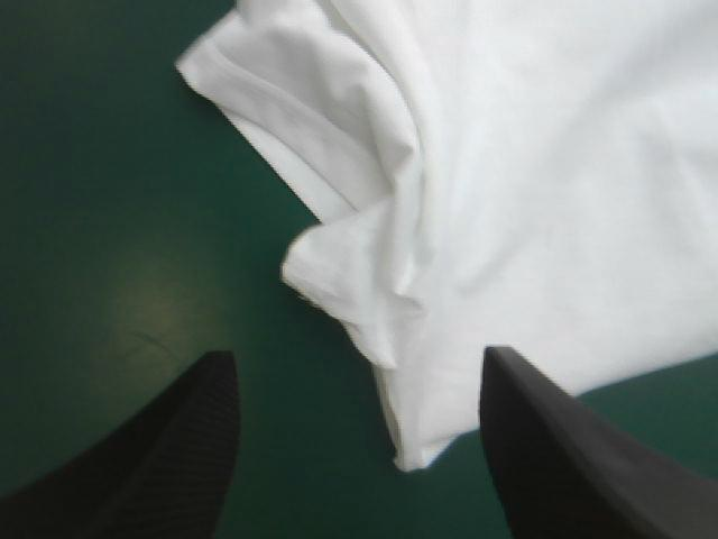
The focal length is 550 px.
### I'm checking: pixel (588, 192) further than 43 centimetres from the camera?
nope

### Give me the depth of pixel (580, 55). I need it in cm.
23.9 centimetres

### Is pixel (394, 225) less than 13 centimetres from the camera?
nope

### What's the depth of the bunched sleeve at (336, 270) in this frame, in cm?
25.2 centimetres

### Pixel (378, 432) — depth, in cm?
26.1 centimetres

